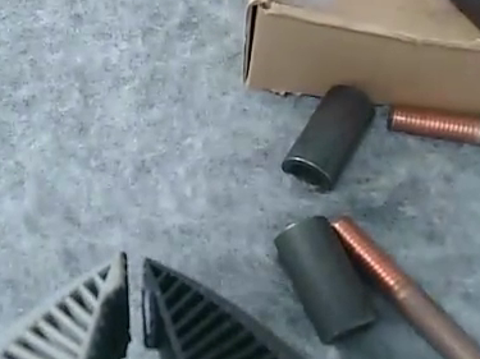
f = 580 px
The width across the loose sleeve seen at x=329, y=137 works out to 1.7 cm.
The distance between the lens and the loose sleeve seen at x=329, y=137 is 17.6 cm.
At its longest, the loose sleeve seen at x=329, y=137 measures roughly 3.5 cm.
